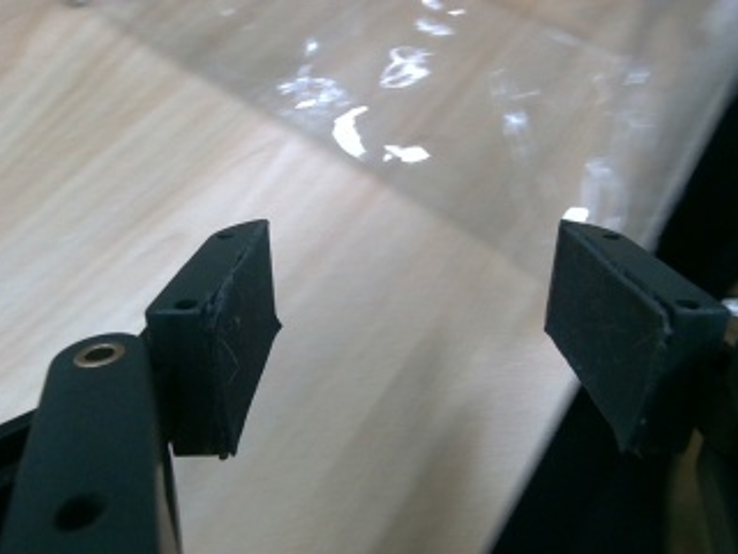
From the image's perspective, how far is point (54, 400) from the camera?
2.08 inches

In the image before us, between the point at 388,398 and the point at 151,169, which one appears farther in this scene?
the point at 151,169

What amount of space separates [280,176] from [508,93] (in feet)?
0.304

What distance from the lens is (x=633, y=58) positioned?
7.77 inches

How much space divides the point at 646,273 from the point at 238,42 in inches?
7.45

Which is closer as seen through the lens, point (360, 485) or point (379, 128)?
point (360, 485)

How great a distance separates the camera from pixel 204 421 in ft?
0.229

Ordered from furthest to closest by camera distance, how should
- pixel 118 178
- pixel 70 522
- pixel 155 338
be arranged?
pixel 118 178, pixel 155 338, pixel 70 522

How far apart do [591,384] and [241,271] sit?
57mm

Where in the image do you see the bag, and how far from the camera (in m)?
(471,105), 0.188 m

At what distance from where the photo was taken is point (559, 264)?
90 mm

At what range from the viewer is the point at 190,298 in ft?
0.222

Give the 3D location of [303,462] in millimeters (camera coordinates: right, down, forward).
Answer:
(-18, 50, 135)

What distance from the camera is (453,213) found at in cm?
16.7

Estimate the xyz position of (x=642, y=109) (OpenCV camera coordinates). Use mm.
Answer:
(104, -63, 186)

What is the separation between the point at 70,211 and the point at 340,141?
0.095 metres

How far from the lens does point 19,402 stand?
143 mm

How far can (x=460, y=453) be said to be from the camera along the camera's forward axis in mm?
134
